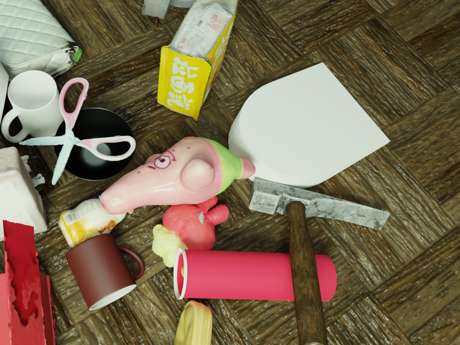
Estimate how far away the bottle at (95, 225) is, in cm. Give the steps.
Edge pixels: (65, 240), (125, 213)
True span ≈ 9.9 cm
Apparent span = sqrt((125 - 65)^2 + (240 - 213)^2) = 66 px
Focal length ≈ 440 px
Depth = focal length * true span / apparent span = 440 * 9.9 / 66 = 66.0 cm
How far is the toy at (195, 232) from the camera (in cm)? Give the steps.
Edge pixels: (151, 246), (228, 210)
True span ≈ 13.1 cm
Apparent span = sqrt((228 - 151)^2 + (246 - 210)^2) = 85 px
Depth = focal length * true span / apparent span = 440 * 13.1 / 85 = 67.8 cm
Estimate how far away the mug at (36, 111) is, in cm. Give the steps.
Edge pixels: (33, 70), (33, 137)
True span ≈ 10.7 cm
Apparent span = 137 - 70 = 67 px
Depth = focal length * true span / apparent span = 440 * 10.7 / 67 = 70.3 cm
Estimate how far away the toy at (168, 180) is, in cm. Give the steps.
Edge pixels: (108, 213), (228, 149)
True span ≈ 20.1 cm
Apparent span = sqrt((228 - 108)^2 + (213 - 149)^2) = 136 px
Depth = focal length * true span / apparent span = 440 * 20.1 / 136 = 65.0 cm
